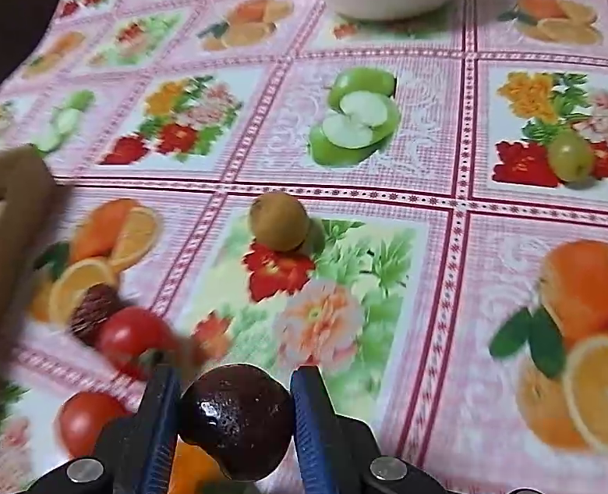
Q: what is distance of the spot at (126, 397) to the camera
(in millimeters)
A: Approx. 184 mm
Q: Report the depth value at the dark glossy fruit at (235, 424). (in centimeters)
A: Approx. 10.6 cm
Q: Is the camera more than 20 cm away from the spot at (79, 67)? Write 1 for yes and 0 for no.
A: 1
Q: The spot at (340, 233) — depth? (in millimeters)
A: Approx. 213 mm
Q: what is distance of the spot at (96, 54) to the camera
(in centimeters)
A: Approx. 41.8 cm
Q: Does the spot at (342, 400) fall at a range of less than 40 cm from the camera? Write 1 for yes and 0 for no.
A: 1
